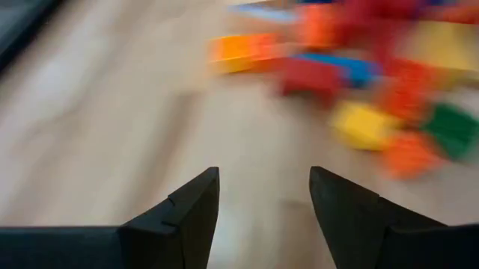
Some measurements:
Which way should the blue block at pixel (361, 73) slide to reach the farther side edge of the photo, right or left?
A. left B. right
A.
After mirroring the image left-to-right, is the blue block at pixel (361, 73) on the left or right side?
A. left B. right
A.
